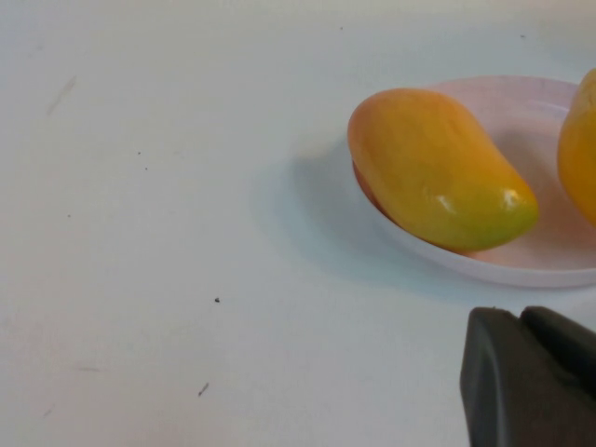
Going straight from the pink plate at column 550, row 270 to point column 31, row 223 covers 29.3 centimetres.
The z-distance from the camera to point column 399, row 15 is 53.3 centimetres.
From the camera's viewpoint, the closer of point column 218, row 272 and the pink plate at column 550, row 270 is the pink plate at column 550, row 270.
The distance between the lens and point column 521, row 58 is 45.1 centimetres.
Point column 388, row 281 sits 28.9 centimetres from the camera.
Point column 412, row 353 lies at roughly 25.6 centimetres from the camera.
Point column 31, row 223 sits 34.8 centimetres from the camera.
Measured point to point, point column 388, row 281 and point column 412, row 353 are 4.5 centimetres apart.
